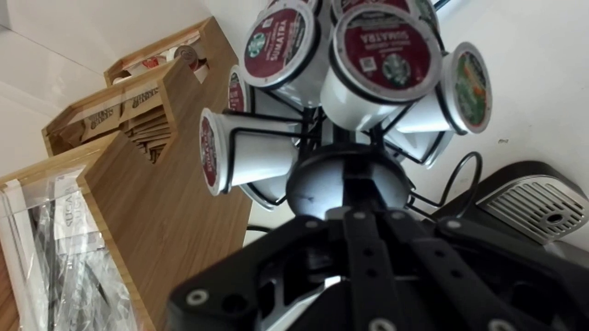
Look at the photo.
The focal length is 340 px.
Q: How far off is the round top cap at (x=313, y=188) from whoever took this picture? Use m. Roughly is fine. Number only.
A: 0.18
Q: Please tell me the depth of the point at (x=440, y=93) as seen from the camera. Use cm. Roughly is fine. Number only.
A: 17
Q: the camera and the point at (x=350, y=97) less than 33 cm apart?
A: yes
